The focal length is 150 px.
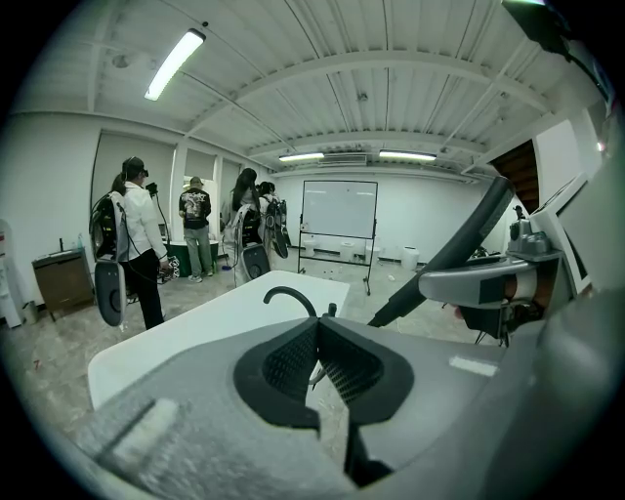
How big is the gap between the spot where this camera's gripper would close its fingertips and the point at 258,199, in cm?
154.3

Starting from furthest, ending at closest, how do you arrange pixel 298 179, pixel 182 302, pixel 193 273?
1. pixel 298 179
2. pixel 193 273
3. pixel 182 302

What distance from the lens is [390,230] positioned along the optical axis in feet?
12.15

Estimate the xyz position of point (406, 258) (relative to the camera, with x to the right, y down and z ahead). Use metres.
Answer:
(2.283, 0.277, 3.314)

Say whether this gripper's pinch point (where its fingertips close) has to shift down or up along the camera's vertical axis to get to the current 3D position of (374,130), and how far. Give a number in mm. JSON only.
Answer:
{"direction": "up", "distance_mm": 2200}

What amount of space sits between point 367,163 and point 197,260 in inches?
178.59

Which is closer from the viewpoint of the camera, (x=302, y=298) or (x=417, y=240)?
(x=302, y=298)

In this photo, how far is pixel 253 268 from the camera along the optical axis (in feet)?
4.88

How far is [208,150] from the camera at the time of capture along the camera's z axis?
246.5cm

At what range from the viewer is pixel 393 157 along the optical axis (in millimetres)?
3214

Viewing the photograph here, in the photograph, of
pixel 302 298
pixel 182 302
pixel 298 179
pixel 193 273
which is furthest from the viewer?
pixel 298 179

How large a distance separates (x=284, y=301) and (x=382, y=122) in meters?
2.96

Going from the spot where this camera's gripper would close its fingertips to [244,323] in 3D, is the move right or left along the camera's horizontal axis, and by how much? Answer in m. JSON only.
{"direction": "left", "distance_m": 0.380}

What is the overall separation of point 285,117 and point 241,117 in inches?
30.15

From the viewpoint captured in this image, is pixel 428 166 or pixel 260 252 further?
pixel 428 166

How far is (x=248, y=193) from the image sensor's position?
52.21 inches

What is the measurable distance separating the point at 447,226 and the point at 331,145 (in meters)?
3.60

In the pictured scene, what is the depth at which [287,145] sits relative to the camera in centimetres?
269.8

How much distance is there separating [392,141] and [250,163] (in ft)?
11.46

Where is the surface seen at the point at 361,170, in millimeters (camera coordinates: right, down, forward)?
(1196, -1940, 3402)

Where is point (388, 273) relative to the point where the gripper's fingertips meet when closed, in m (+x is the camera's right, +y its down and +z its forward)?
(1.565, 0.519, 2.832)

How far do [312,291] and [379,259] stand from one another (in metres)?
3.40

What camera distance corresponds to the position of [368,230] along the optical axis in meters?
2.13

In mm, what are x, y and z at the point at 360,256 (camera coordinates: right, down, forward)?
(1236, 246, 3832)

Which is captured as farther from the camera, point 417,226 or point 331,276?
point 417,226

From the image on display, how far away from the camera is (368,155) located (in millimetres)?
3361

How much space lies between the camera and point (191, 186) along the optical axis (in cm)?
176.9
